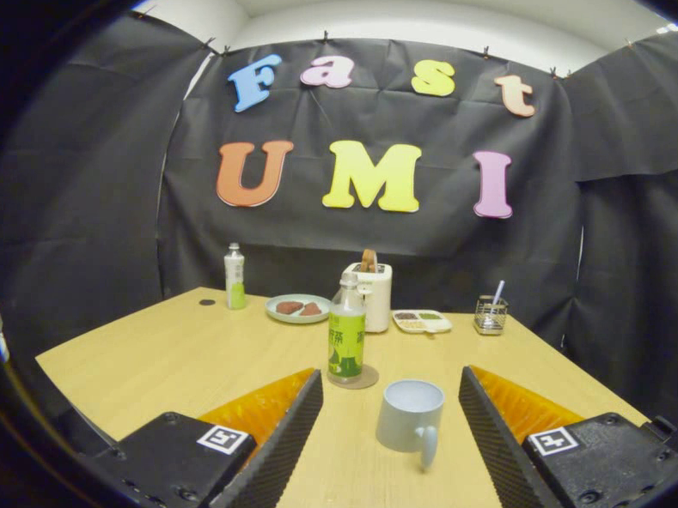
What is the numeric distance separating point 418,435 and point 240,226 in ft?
3.152

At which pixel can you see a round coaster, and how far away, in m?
[357, 377], 0.433 m

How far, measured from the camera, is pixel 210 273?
1022 millimetres

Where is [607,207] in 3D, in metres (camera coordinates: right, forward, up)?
(0.965, 0.636, 0.221)

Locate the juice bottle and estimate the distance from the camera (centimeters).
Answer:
(347,329), 43.2 centimeters

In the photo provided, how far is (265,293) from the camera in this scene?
3.269ft

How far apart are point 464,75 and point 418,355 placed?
4.229 ft

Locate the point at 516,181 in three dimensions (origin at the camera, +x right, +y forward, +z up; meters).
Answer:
(0.659, 0.862, 0.332)

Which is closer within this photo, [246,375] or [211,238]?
[246,375]

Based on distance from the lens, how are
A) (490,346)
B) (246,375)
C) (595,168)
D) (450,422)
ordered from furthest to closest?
(595,168) → (490,346) → (246,375) → (450,422)

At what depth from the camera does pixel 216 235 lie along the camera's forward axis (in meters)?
1.007

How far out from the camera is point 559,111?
801mm

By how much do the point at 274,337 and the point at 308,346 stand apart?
8.8cm

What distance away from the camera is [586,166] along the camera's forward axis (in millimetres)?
729

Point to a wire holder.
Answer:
(491, 315)

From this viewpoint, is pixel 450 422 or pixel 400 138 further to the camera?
pixel 400 138

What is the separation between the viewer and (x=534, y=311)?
86.2cm

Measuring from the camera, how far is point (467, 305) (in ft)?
2.994

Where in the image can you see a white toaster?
(378, 293)

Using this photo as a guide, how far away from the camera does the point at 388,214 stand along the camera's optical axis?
0.945m

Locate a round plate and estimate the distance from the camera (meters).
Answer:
[298,308], 0.797 meters

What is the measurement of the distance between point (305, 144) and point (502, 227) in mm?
825

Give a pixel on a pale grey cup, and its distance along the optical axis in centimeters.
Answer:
[410, 417], 23.4 centimeters
